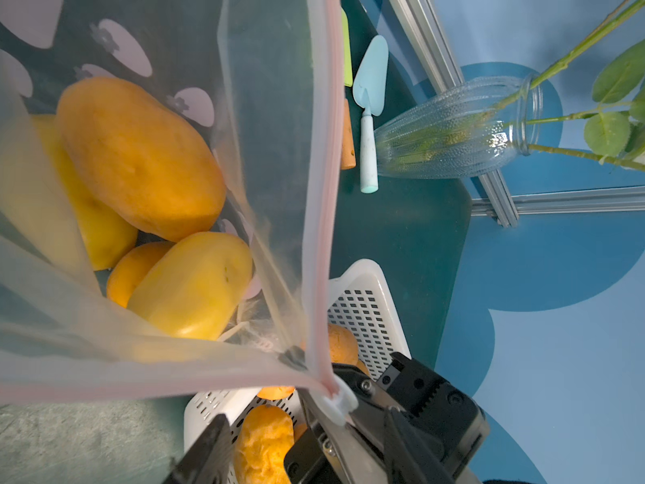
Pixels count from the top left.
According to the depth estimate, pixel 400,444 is 7.3 cm from the camera.
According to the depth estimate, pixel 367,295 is 30.6 cm from the camera.
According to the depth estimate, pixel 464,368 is 65.6 cm from the camera.
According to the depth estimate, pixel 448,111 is 31.9 cm from the camera.
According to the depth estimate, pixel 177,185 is 13.4 cm from the camera.
